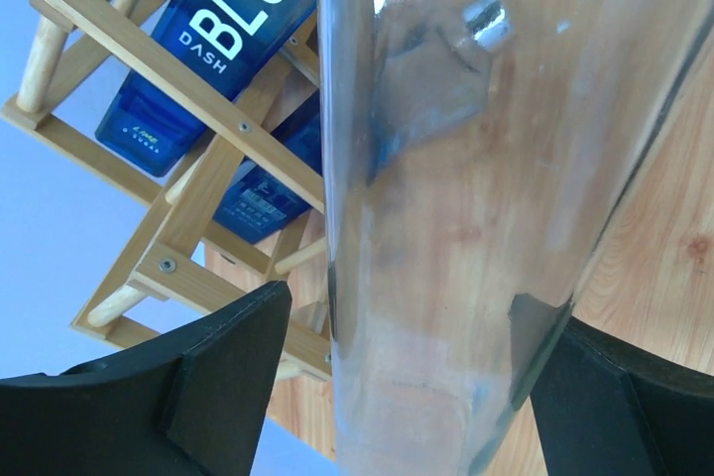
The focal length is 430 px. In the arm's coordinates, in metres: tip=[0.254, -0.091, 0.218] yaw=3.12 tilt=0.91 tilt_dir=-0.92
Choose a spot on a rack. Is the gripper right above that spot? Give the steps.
Rack: pixel (155, 272)
Spot straight below the gripper: (582, 225)
Offset right in the image ≈ -0.122 m
Offset up in the image ≈ -0.009 m
Image right, in the arm's axes = (cos(yaw), sin(yaw)) = (cos(3.12), sin(3.12)) = (-1.000, 0.022)
Image up, in the arm's axes = (-sin(yaw), cos(yaw)) = (-0.022, -1.000)
Move = offset right × image right + offset up × image up = -0.122 × (-1.000, 0.022) + (-0.009) × (-0.022, -1.000) = (0.122, 0.006) m
Target = tip + move = (0.254, -0.091) + (0.122, 0.006) = (0.376, -0.085) m
Length of the move = √(0.122² + 0.006²) = 0.122 m
Lined up (within 0.02 m)? 0.122 ≥ 0.02, so no
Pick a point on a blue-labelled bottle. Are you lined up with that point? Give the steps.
Blue-labelled bottle: pixel (260, 207)
Spot straight below the gripper: (582, 225)
Offset right in the image ≈ -0.244 m
Offset up in the image ≈ -0.002 m
Image right, in the arm's axes = (cos(yaw), sin(yaw)) = (cos(3.12), sin(3.12)) = (-1.000, 0.022)
Image up, in the arm's axes = (-sin(yaw), cos(yaw)) = (-0.022, -1.000)
Move = offset right × image right + offset up × image up = -0.244 × (-1.000, 0.022) + (-0.002) × (-0.022, -1.000) = (0.244, -0.003) m
Target = tip + move = (0.254, -0.091) + (0.244, -0.003) = (0.498, -0.094) m
Length of the move = √(0.244² + (-0.003)²) = 0.244 m
Lined up (within 0.02 m)? 0.244 ≥ 0.02, so no
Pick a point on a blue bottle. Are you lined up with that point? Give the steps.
Blue bottle: pixel (224, 35)
Spot straight below the gripper: (582, 225)
Offset right in the image ≈ -0.169 m
Offset up in the image ≈ 0.115 m
Image right, in the arm's axes = (cos(yaw), sin(yaw)) = (cos(3.12), sin(3.12)) = (-1.000, 0.022)
Image up, in the arm's axes = (-sin(yaw), cos(yaw)) = (-0.022, -1.000)
Move = offset right × image right + offset up × image up = -0.169 × (-1.000, 0.022) + 0.115 × (-0.022, -1.000) = (0.166, -0.119) m
Target = tip + move = (0.254, -0.091) + (0.166, -0.119) = (0.420, -0.210) m
Length of the move = √(0.166² + (-0.119)²) = 0.204 m
Lined up (within 0.02 m)? 0.204 ≥ 0.02, so no
